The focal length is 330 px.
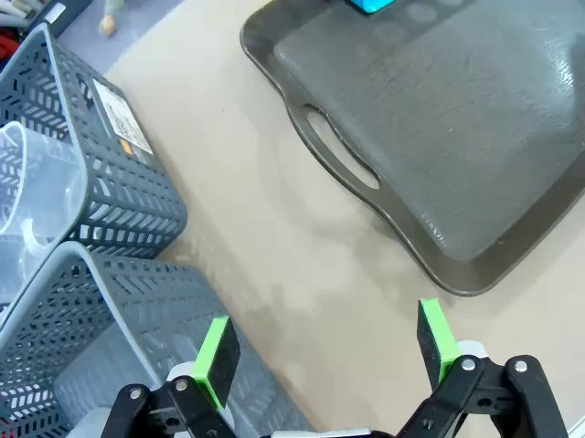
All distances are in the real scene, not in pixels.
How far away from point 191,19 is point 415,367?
398 mm

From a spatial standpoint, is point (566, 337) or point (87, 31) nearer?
point (566, 337)

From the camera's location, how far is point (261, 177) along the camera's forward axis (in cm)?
26.5

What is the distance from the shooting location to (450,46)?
0.763 ft

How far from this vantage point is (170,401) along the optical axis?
8.8 centimetres

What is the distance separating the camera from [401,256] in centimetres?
23.4

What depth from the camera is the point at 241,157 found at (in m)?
0.271

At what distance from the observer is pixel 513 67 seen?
0.715 feet

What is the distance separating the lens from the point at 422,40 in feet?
0.783

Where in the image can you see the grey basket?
(137,197)

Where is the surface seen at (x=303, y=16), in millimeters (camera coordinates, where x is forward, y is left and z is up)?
(264, -9, 191)

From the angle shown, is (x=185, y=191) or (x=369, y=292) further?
(x=185, y=191)

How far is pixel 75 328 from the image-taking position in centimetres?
23.6

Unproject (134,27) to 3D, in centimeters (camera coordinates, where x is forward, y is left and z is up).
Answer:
(151.6, 91.8, 113.1)

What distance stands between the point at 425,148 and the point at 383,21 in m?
0.125

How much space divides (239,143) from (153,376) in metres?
0.198

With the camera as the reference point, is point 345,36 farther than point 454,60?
Yes

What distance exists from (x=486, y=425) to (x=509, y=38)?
334 mm

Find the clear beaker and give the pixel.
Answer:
(37,182)
